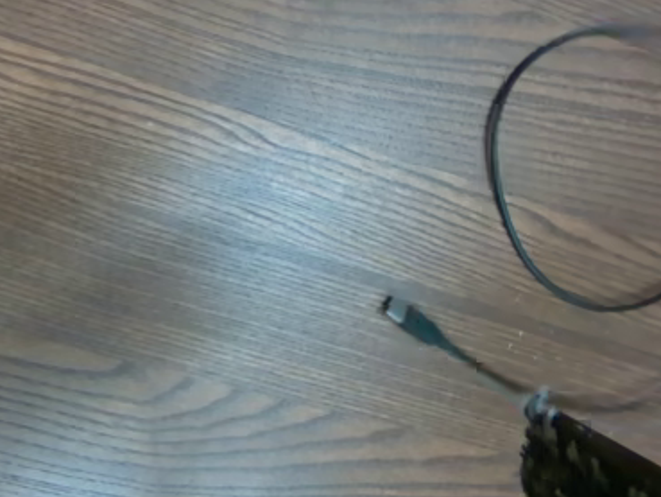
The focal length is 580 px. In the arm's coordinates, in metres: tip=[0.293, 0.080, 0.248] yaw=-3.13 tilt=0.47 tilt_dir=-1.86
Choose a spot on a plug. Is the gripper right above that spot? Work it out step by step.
Plug: at (407, 316)
Going straight down, the gripper lands at: (182, 278)
Offset right in the image ≈ 0.142 m
Offset up in the image ≈ -0.025 m
Image right, in the arm's axes = (cos(yaw), sin(yaw)) = (cos(-3.13), sin(-3.13)) = (-1.000, -0.012)
Image up, in the arm's axes = (-sin(yaw), cos(yaw)) = (0.012, -1.000)
Move = offset right * image right + offset up * image up = 0.142 * (-1.000, -0.012) + (-0.025) * (0.012, -1.000) = (-0.142, 0.023) m
New position = tip + move = (0.293, 0.080) + (-0.142, 0.023) = (0.151, 0.103) m
Distance to move = sqrt((-0.142)^2 + 0.023^2) = 0.144 m
Lined up (within 0.02 m)? 0.144 >= 0.02, so no
